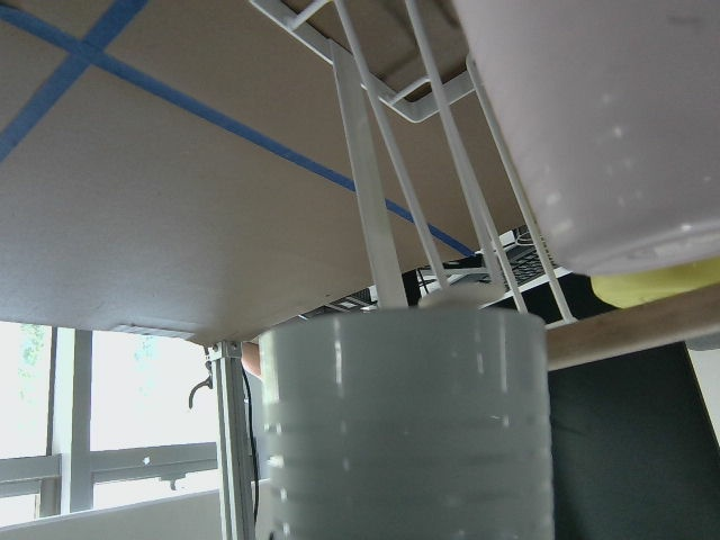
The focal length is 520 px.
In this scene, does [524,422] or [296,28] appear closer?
[524,422]

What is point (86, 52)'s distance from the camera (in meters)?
0.241

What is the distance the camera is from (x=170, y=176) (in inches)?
13.54

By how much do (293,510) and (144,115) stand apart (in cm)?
24.9

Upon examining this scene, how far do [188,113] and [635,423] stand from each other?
19.45 inches

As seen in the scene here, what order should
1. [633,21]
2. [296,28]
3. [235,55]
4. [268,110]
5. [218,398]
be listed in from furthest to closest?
[218,398] → [268,110] → [235,55] → [296,28] → [633,21]

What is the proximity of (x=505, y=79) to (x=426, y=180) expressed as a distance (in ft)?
0.927

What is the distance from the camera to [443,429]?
9.4cm

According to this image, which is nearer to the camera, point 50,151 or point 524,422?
point 524,422

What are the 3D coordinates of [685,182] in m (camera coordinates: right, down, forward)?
(0.060, -0.016, 0.096)

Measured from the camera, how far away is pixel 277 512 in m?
0.107

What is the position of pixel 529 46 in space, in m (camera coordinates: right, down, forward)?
(0.037, -0.048, 0.114)

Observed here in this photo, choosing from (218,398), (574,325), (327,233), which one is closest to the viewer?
(574,325)

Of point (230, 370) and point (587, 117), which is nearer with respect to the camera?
point (587, 117)

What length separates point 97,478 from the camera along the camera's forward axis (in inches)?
72.42

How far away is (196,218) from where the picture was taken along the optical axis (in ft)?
1.322

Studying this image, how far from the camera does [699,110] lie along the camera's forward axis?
0.093 metres

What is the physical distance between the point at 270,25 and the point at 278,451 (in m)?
0.204

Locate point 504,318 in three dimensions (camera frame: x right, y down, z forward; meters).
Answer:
(0.028, 0.010, 0.102)

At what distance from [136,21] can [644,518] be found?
0.573 metres

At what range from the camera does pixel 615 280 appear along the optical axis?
197 mm

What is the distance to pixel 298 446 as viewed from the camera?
0.334ft

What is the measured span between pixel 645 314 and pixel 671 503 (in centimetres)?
43.4
